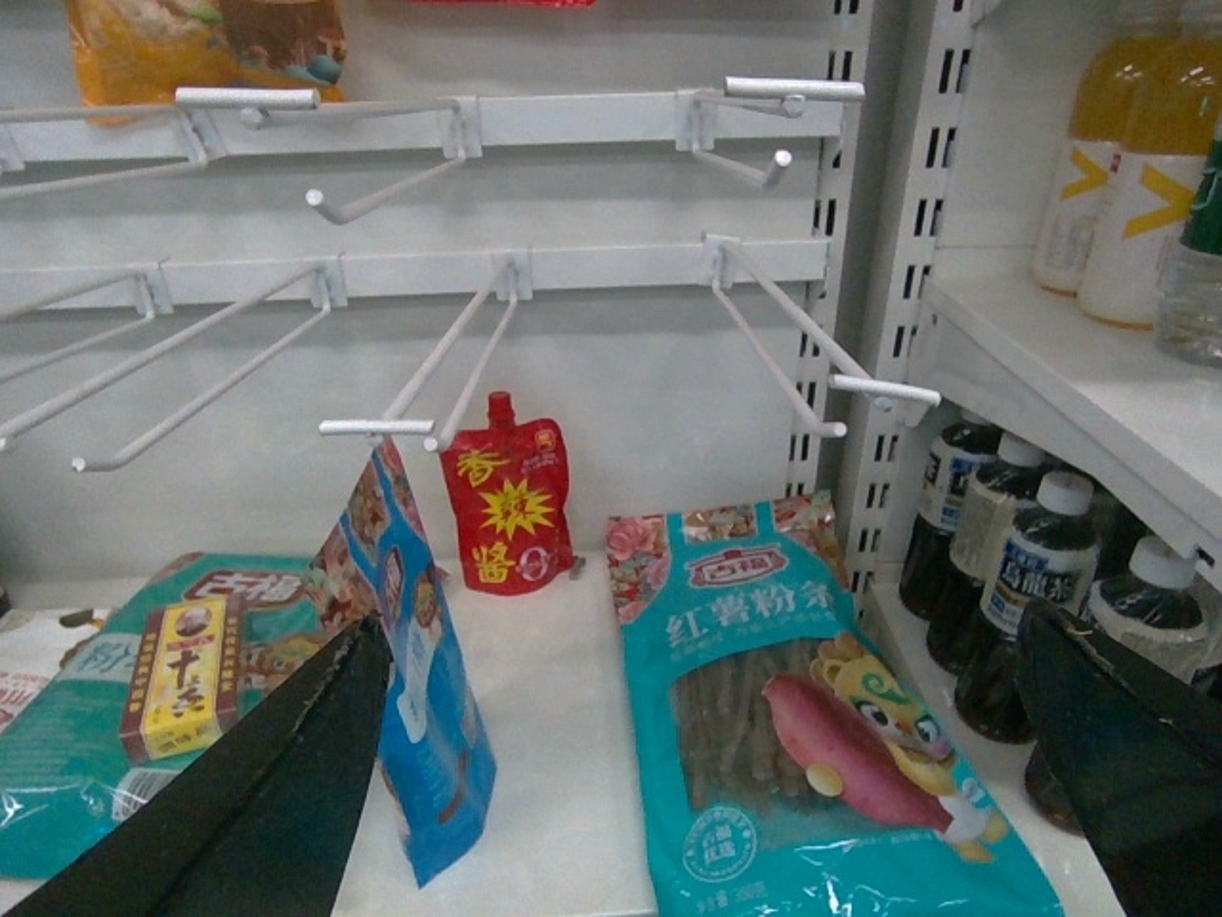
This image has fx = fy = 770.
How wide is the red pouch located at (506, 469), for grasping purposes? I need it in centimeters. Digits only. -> 9.3
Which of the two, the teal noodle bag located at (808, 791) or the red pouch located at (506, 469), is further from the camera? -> red pouch
